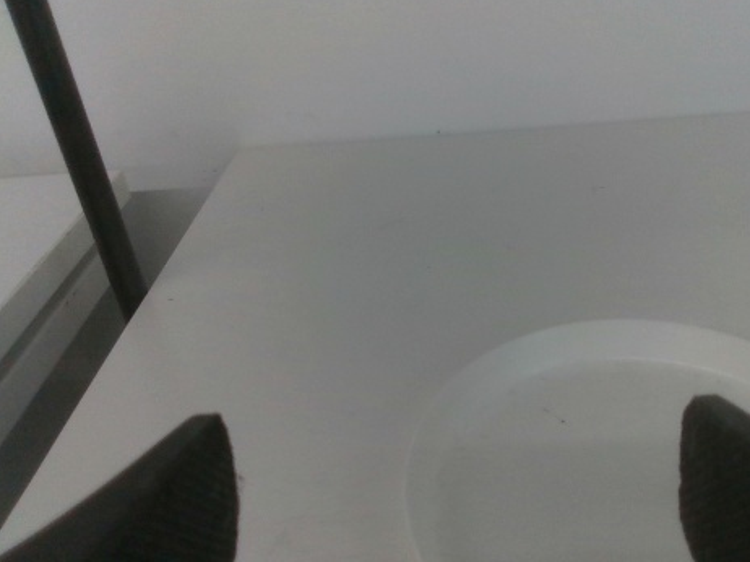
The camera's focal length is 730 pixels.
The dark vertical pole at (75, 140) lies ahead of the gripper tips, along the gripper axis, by 28.9 centimeters.
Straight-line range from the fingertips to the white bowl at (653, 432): 21.6 centimeters.
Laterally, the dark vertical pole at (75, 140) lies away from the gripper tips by 19.6 centimeters to the left.
